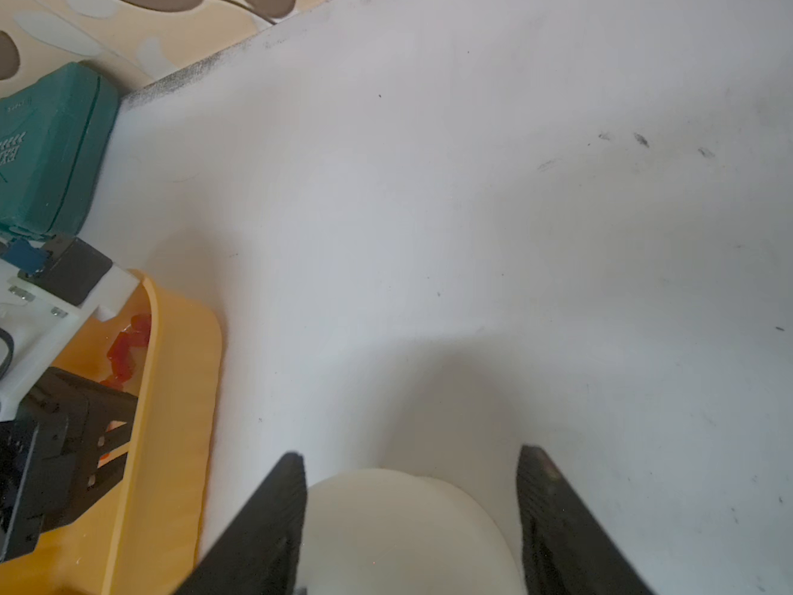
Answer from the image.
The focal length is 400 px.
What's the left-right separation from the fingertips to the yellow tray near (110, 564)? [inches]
That's 6.2 in left.
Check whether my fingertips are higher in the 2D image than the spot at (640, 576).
Yes.
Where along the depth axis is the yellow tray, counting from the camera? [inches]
8.3 in or so.
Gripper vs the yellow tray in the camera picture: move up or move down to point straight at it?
In the picture, down.
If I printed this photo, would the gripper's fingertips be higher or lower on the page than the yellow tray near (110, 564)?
The gripper's fingertips are higher in the photo.
